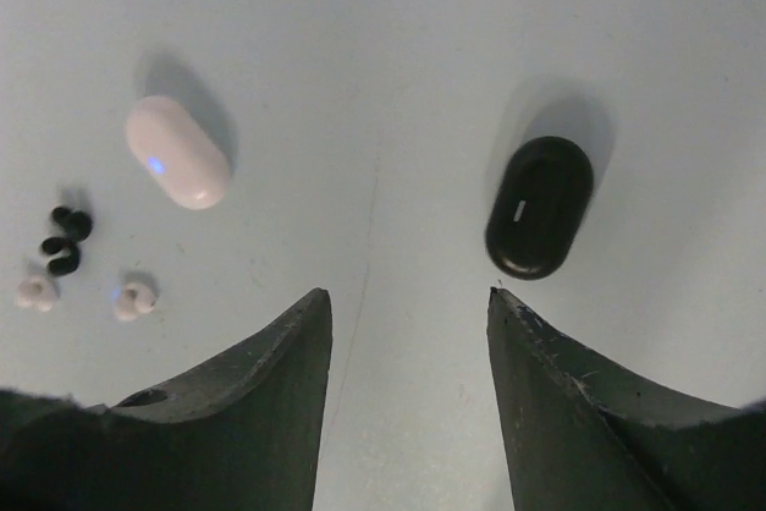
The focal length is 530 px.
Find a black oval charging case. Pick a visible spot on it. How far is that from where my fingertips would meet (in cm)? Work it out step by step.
Where the fingertips would meet: pixel (409, 298), depth ≈ 14.9 cm
Black oval charging case: pixel (545, 192), depth ≈ 22.6 cm
Forward = object depth − fingertip depth = 22.6 − 14.9 = 7.7 cm
Right of the fingertips ≈ 5.8 cm
Down from the fingertips ≈ -3.7 cm
Distance = √(forward² + right² + down²) = √(7.7² + 5.8² + (-3.7)²) = 10.3 cm
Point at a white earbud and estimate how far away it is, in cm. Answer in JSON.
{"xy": [38, 294], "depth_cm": 36.4}
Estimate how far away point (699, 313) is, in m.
0.243
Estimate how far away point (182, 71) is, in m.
0.286
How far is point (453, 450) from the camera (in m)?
0.303
